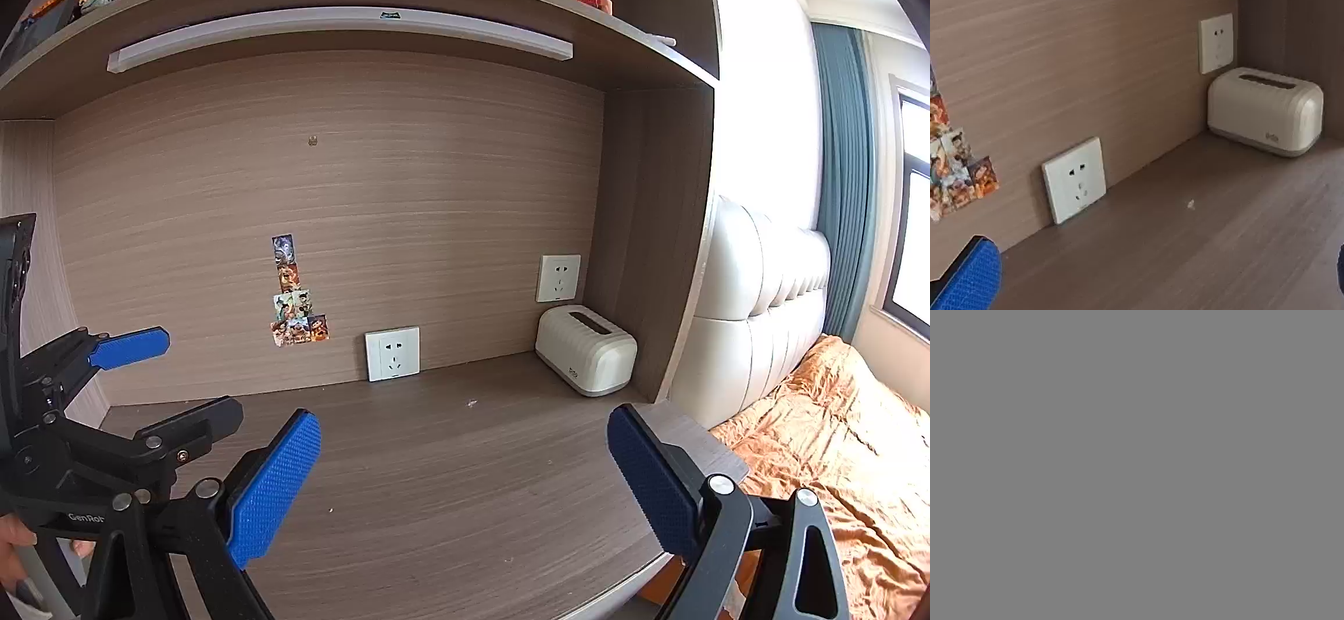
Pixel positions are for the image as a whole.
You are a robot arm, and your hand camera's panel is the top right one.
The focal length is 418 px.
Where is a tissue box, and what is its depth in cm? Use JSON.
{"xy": [1264, 113], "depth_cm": 59.1}
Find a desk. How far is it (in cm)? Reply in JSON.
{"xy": [1164, 286], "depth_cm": 39.4}
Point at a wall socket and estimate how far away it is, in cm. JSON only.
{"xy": [1073, 179], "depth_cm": 48.7}
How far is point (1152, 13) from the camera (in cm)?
52.6
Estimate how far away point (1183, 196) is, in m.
0.529
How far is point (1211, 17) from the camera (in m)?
0.623
